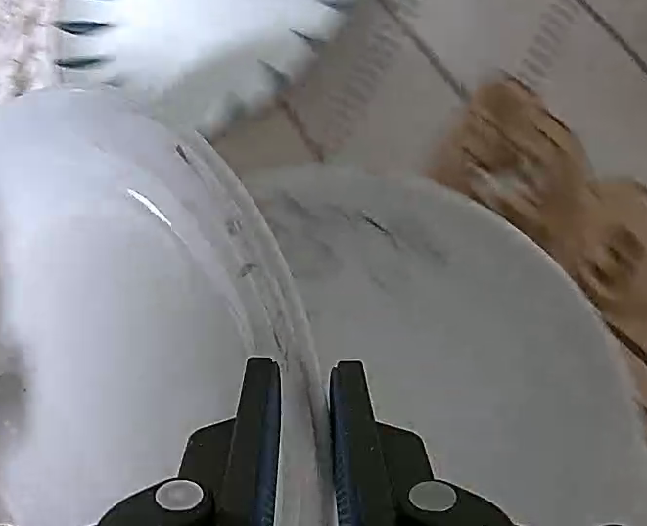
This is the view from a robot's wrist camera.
Query: pixel (25, 30) or pixel (335, 149) nearer to camera
Result: pixel (335, 149)
Query: i need the depth for pixel (100, 119)
I need it in inches. Leave out the unit.
Result: 6.3
Query: Now determine: pixel (626, 45) or pixel (245, 445), which is farther from the camera?
Result: pixel (626, 45)
Query: Can you tell how far pixel (56, 329) is from the camera, in inches? Leave out the unit.
Result: 7.6
Query: How far away from the viewer does pixel (118, 259) sit, in inches? Leave out the unit.
Result: 7.0
Query: From pixel (56, 329), how far is pixel (25, 30), in inches? Leave out the unit.
Result: 9.6
